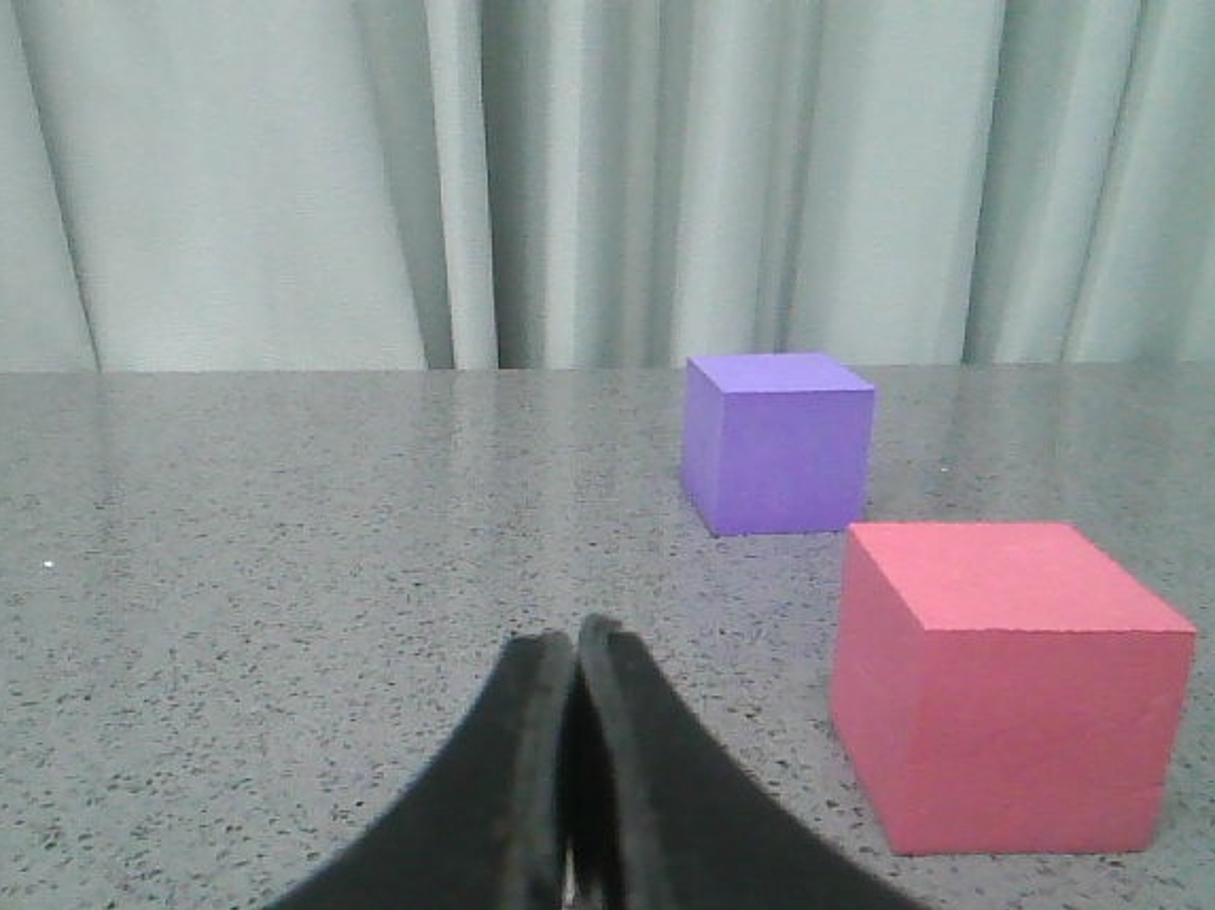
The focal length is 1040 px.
I'd like to know the width of the purple cube at (777,423). Answer: 7.9 centimeters.
The dusty pink cube at (1008,673) less wide than 3.5 centimeters? Answer: No.
In terms of distance to the camera, which is greater: the purple cube at (777,423) or the dusty pink cube at (1008,673)? Answer: The purple cube.
